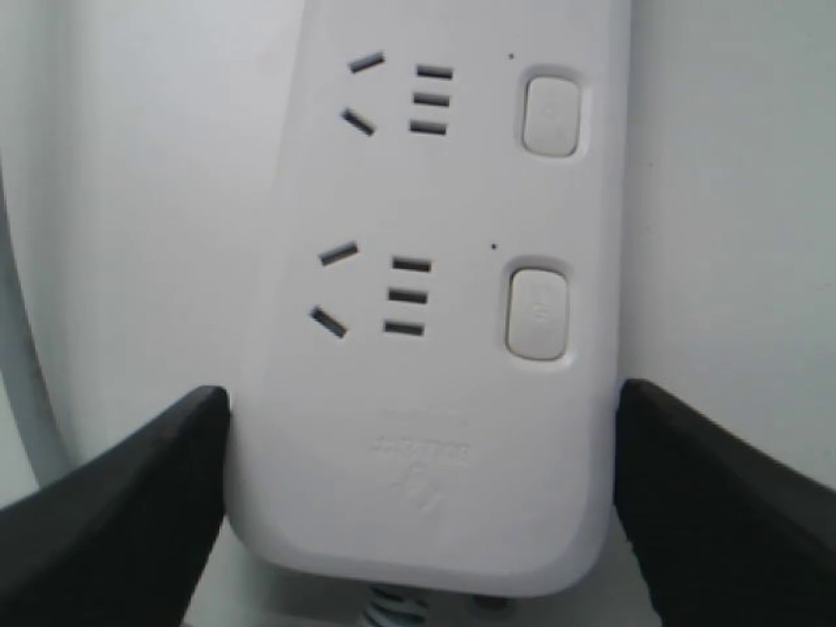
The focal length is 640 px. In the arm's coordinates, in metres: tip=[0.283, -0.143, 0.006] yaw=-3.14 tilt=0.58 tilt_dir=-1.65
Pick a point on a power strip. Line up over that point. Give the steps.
Power strip: at (444, 406)
Going straight down, the gripper lands at: (424, 455)
Error right in the picture: about 0.003 m
Error up in the picture: about 0.009 m
Picture right, in the arm's axes = (cos(yaw), sin(yaw)) = (cos(-3.14), sin(-3.14)) = (-1.000, -0.002)
Picture up, in the arm's axes = (-sin(yaw), cos(yaw)) = (0.002, -1.000)
Move = error right * picture right + error up * picture up = 0.003 * (-1.000, -0.002) + 0.009 * (0.002, -1.000) = (-0.003, -0.009) m
Goal = tip + move = (0.283, -0.143) + (-0.003, -0.009) = (0.280, -0.152) m
Distance to move = sqrt((-0.003)^2 + (-0.009)^2) = 0.009 m
Lined up to begin with (within 0.02 m)? 0.009 < 0.02, so yes
